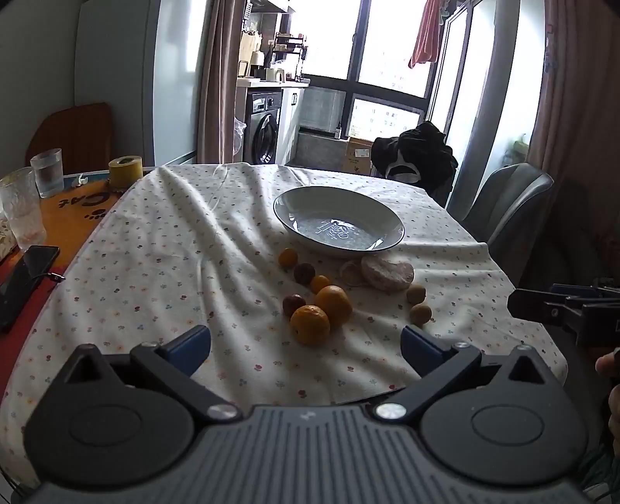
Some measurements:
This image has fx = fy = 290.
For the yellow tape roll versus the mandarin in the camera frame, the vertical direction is up.
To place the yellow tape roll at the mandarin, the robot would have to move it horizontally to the right in the image.
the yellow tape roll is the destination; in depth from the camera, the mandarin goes farther
